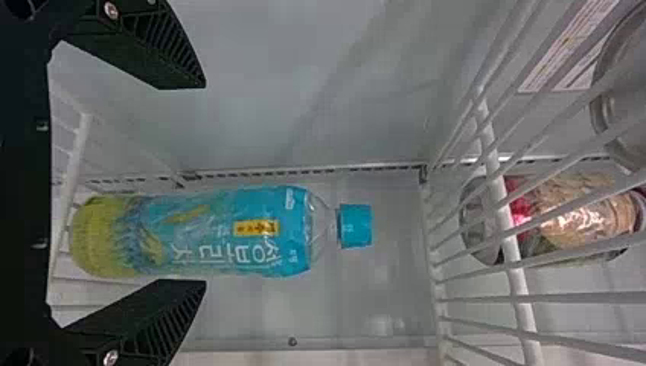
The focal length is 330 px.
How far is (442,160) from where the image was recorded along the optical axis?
31.2 centimetres

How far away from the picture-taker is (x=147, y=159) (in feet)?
1.068

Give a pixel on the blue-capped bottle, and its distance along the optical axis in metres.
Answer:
(221, 231), 0.214 metres

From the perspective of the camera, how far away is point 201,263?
0.719 feet

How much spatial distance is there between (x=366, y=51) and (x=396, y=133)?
117 millimetres

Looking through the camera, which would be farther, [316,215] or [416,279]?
[416,279]

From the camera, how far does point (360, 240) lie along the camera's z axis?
0.755 ft

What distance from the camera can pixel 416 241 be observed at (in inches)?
15.02

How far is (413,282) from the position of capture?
370 mm

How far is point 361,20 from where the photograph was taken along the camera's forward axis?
0.181 meters

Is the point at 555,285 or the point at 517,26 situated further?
the point at 555,285

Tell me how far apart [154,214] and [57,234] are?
0.189 feet

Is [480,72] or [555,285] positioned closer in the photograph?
[480,72]

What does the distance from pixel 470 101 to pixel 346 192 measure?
19.4 cm

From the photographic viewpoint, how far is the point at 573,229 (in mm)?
207

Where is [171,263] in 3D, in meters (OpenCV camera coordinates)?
(-0.104, 0.054, 0.219)

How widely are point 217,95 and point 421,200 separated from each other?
0.234 meters

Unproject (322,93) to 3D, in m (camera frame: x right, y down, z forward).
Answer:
(-0.004, -0.065, 0.246)
